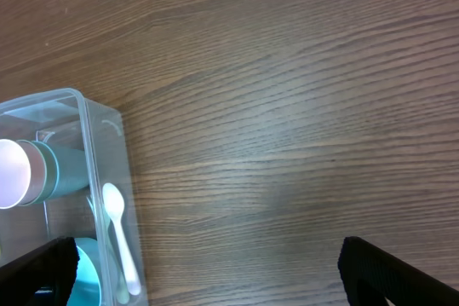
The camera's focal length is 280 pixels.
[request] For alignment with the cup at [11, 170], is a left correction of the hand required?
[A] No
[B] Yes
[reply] [B] Yes
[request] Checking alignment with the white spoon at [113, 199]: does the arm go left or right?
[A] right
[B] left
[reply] [B] left
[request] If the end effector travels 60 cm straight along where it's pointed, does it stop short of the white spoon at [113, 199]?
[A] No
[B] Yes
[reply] [A] No
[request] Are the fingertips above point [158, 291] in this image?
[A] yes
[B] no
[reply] [A] yes
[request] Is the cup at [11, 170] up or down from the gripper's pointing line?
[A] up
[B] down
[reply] [B] down
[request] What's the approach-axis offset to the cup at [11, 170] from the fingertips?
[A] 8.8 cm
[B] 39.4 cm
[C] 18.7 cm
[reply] [C] 18.7 cm
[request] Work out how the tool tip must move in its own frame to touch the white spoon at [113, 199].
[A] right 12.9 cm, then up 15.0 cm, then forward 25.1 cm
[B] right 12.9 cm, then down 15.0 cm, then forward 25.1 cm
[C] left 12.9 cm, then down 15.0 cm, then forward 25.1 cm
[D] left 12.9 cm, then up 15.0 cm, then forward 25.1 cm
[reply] [C] left 12.9 cm, then down 15.0 cm, then forward 25.1 cm
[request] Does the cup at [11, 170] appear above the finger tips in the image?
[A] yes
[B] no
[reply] [A] yes
